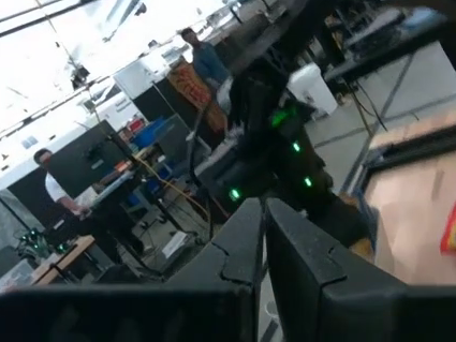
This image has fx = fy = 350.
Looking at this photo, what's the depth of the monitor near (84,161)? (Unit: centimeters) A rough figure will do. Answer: Close to 298 cm.
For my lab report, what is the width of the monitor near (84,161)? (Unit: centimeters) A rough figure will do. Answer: I'd estimate 39 cm.
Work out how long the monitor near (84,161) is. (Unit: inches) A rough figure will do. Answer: Around 24 in, longest side.
